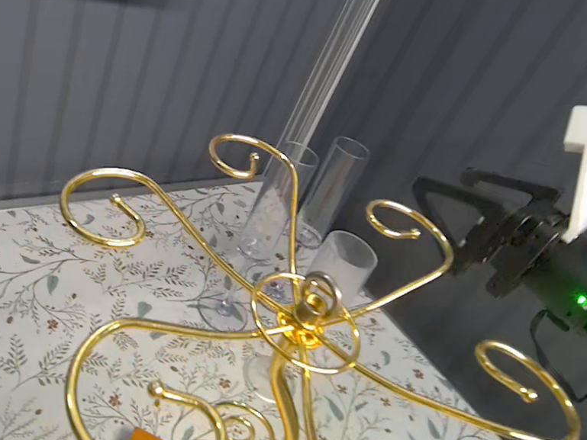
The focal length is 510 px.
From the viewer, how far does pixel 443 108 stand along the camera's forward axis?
0.85 meters

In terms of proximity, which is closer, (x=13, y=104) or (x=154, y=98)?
(x=13, y=104)

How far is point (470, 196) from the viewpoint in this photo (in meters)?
0.43

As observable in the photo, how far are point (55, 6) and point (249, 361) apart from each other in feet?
1.54

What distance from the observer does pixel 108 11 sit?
0.61m

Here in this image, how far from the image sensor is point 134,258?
69.1 centimetres

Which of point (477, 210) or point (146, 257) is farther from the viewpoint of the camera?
point (146, 257)

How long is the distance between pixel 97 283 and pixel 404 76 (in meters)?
0.57

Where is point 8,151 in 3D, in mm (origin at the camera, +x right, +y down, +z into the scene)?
(-389, -88, 638)

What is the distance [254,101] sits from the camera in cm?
90.9

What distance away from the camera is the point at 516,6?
0.77m

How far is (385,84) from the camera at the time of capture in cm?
90.9

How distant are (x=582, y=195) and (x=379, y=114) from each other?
0.52m

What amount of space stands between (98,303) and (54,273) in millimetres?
67

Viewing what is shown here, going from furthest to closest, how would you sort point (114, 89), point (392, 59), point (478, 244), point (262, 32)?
point (392, 59) → point (262, 32) → point (114, 89) → point (478, 244)

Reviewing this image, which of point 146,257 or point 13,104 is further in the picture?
point 146,257

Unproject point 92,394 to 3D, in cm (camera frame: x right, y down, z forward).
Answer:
(-21.5, 17.5, 51.3)

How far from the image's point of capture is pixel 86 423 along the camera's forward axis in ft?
1.59

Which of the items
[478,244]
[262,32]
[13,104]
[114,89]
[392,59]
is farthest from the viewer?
[392,59]

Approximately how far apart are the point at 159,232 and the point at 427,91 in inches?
18.19

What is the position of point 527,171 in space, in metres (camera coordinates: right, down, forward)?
(0.303, -0.060, 0.781)

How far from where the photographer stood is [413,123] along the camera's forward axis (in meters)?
0.88

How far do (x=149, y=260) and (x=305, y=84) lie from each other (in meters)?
0.45
